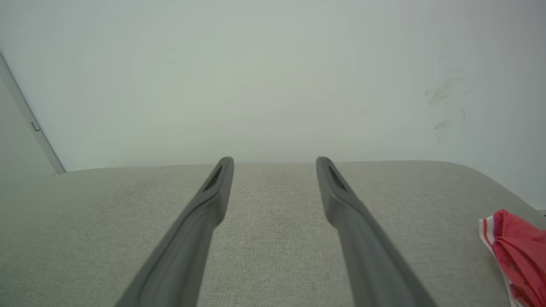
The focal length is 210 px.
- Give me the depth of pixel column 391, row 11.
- 48.0 cm
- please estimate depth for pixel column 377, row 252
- 6.3 cm
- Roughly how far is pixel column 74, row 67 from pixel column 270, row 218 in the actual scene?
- 82.2 cm
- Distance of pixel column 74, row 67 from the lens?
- 65.5 cm
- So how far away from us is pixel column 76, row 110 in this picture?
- 72.5 cm
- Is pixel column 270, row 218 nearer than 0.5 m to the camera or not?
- Yes
